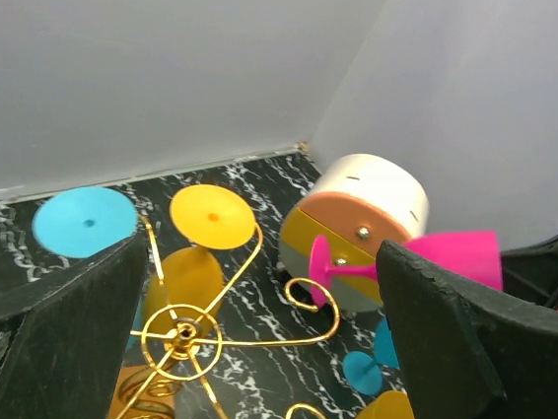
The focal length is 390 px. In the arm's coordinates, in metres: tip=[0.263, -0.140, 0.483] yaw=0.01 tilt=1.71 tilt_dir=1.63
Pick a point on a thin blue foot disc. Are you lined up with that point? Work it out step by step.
Thin blue foot disc: at (84, 220)
Going straight down, the gripper lands: below the image
Error right in the image ≈ -0.096 m
Error up in the image ≈ 0.115 m
Image right, in the arm's axes = (cos(yaw), sin(yaw)) = (cos(0.01), sin(0.01)) = (1.000, 0.010)
Image up, in the arm's axes = (-sin(yaw), cos(yaw)) = (-0.010, 1.000)
Move = error right · image right + error up · image up = -0.096 · (1.000, 0.010) + 0.115 · (-0.010, 1.000) = (-0.097, 0.114) m
Target = tip + move = (0.263, -0.140) + (-0.097, 0.114) = (0.166, -0.026) m
Distance to move = √((-0.097)² + 0.114²) = 0.150 m
Lined up (within 0.02 m)? 0.150 ≥ 0.02, so no
